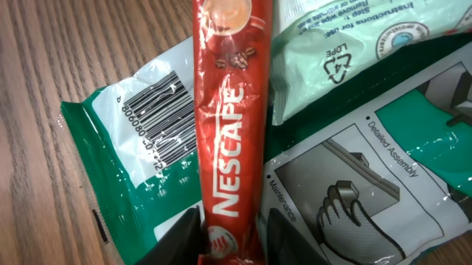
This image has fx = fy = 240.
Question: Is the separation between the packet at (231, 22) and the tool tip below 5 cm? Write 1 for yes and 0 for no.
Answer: 0

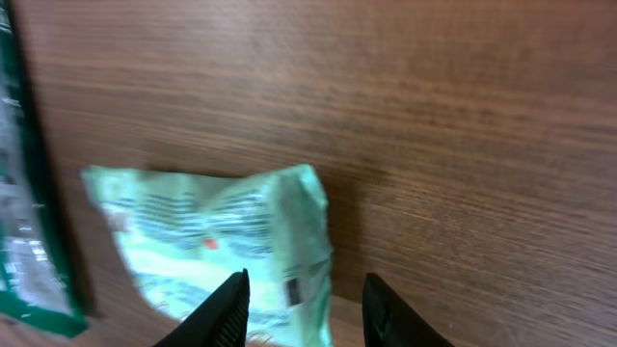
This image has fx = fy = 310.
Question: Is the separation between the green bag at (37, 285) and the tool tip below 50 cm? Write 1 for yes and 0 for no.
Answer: 1

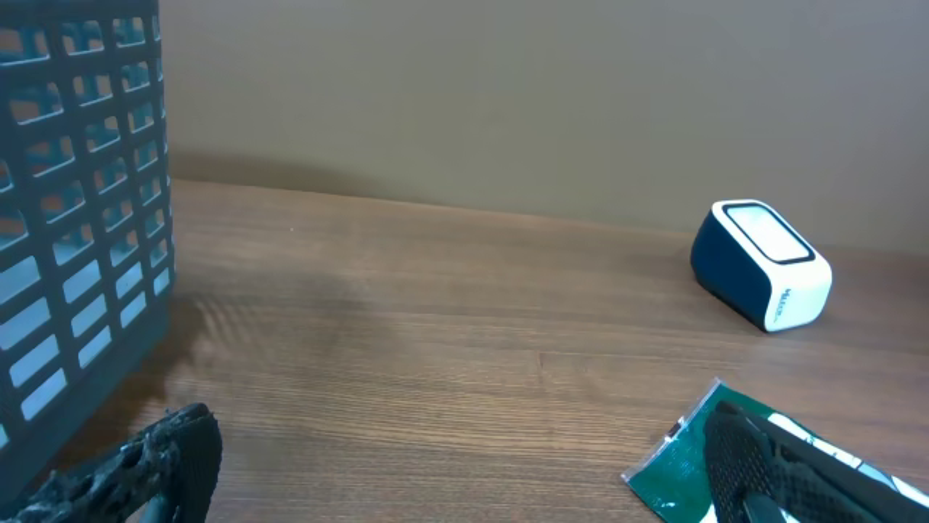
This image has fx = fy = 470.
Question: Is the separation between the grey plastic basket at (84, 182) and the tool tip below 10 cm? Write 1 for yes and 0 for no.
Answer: 0

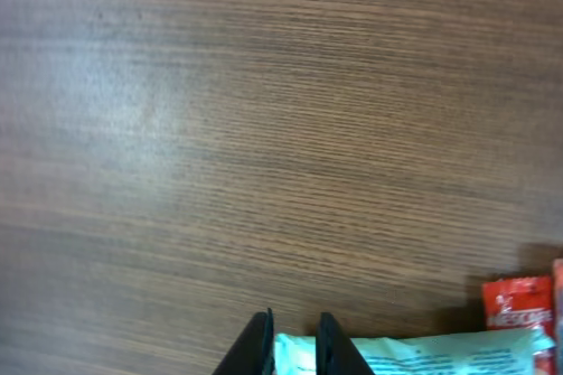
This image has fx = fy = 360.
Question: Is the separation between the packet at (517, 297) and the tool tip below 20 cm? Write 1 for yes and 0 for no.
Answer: 1

